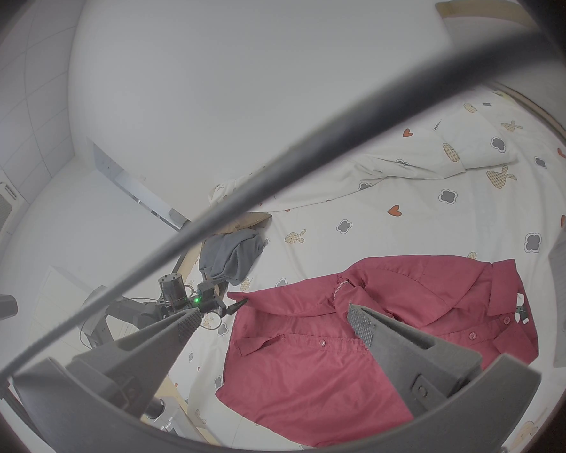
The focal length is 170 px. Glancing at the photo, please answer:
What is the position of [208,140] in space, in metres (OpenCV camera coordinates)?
(-0.574, -0.664, 1.128)

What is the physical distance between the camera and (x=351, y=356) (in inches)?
9.64

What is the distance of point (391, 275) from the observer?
0.282 meters

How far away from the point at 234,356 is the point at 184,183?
1.708m

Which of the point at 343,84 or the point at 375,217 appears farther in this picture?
the point at 343,84

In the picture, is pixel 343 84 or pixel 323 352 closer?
pixel 323 352

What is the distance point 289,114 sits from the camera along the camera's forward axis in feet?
2.829

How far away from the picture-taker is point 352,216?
0.465 m

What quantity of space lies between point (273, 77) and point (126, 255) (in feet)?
12.175

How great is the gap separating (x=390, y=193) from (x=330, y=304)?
1.109 ft

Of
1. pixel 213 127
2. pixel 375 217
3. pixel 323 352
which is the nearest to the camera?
pixel 323 352

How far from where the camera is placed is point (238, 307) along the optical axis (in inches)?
17.06

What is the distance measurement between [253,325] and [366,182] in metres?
0.555

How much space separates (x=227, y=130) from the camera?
103.0 cm

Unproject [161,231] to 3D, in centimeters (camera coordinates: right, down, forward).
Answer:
(-259.0, 10.5, 303.3)

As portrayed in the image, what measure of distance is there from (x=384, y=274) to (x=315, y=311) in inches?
6.81

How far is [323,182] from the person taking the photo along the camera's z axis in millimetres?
580

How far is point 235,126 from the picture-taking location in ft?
3.273

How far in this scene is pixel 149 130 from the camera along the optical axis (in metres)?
1.125

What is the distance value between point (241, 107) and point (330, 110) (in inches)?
20.99

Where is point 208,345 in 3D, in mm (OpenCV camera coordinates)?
(-276, 443, 499)

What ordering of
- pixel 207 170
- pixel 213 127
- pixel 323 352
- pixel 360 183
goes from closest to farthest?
pixel 323 352 → pixel 360 183 → pixel 213 127 → pixel 207 170

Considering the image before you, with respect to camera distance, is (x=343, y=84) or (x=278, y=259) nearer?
(x=278, y=259)
